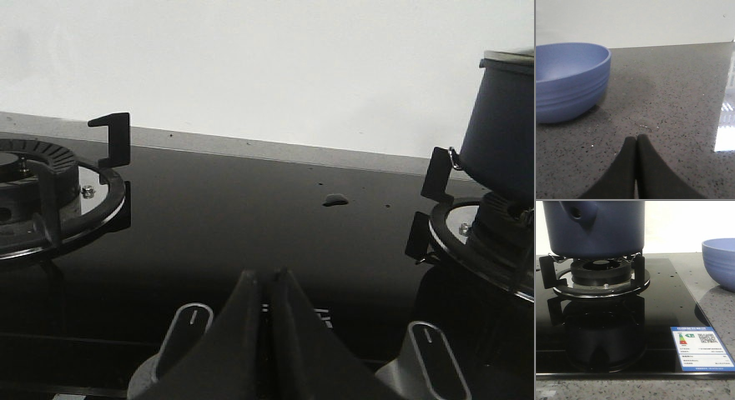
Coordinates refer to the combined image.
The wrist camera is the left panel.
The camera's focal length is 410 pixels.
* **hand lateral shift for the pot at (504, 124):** Right by 16.1cm.
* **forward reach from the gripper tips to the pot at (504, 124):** 17.5cm.
